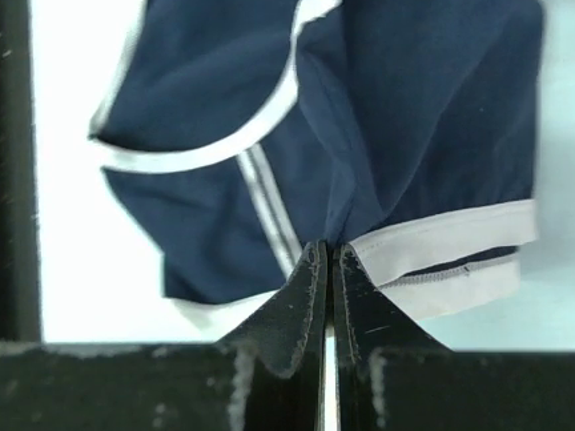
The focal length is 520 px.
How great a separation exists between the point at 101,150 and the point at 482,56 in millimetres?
166

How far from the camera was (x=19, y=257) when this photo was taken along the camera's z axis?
29.0 centimetres

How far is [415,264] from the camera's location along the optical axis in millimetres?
171

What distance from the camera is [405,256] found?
169mm

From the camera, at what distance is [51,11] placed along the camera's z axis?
24.8 centimetres

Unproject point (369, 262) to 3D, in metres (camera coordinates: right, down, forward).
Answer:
(0.027, 0.015, 0.167)

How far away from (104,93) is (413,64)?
14.8 cm

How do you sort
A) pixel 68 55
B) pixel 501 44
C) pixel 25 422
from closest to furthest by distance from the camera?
1. pixel 25 422
2. pixel 501 44
3. pixel 68 55

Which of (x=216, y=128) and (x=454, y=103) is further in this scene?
(x=216, y=128)

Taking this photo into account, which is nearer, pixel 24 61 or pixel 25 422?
pixel 25 422

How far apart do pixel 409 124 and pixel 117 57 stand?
14.6 cm

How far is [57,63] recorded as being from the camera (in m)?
0.251

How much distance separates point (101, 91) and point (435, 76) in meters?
0.158

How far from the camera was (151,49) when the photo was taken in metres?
0.235

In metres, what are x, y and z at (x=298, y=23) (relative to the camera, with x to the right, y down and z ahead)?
(0.004, -0.059, 0.157)

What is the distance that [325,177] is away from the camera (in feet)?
0.747

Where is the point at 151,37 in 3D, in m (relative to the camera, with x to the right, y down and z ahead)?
(-0.060, -0.079, 0.234)

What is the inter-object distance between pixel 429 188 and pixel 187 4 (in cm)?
13.5

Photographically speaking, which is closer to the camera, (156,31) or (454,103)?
(454,103)

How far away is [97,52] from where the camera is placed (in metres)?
0.246

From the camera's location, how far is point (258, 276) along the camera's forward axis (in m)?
0.240

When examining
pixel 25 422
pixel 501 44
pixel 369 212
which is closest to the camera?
pixel 25 422

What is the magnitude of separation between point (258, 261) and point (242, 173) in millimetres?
40
